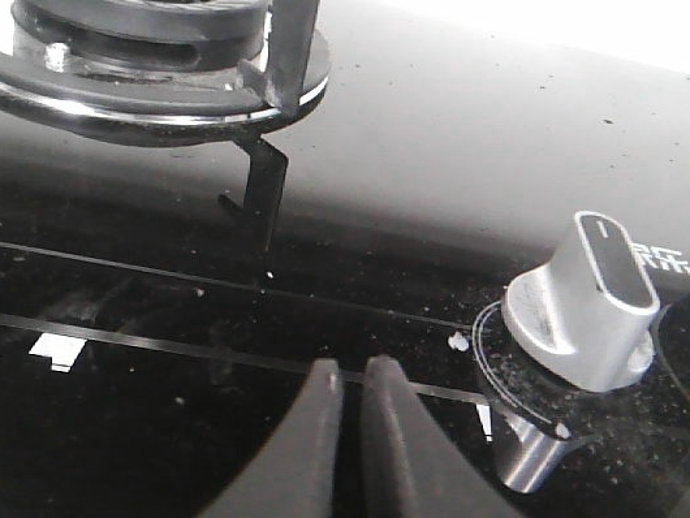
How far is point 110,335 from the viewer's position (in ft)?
0.547

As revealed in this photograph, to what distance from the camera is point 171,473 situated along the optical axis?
14.1 cm

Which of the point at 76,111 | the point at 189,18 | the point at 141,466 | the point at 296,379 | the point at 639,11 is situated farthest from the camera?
the point at 639,11

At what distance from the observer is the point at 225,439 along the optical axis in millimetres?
150

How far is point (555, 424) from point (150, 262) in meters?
0.122

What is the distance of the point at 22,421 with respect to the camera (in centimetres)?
14.3

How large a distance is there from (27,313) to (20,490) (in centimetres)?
5.0

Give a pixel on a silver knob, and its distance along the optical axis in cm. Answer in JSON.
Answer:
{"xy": [587, 303], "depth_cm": 16.5}

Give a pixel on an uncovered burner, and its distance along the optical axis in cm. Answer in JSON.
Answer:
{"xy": [137, 16], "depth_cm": 25.5}

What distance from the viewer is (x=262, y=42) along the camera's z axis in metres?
0.307

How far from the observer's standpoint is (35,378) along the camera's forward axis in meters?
0.153

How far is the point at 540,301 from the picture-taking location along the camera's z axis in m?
0.184

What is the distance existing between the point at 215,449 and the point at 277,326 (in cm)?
4.3

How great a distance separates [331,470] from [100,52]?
23.4 cm

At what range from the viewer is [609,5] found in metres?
0.556

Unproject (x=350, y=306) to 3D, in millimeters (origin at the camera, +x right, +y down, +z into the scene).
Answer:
(2, 14, 193)

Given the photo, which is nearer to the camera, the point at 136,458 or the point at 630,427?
the point at 136,458

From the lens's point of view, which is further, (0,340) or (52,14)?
(52,14)

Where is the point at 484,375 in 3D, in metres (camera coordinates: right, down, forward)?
(0.039, 0.033, 0.181)
